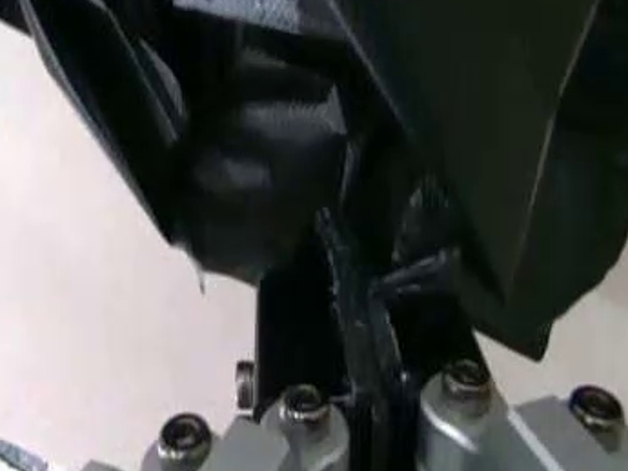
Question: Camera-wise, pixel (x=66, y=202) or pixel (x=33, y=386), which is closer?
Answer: pixel (x=66, y=202)

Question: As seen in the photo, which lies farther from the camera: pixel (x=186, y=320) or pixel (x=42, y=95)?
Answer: pixel (x=186, y=320)

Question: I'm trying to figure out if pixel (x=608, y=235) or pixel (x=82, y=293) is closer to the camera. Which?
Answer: pixel (x=608, y=235)

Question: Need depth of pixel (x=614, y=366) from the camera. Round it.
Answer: ~38 cm

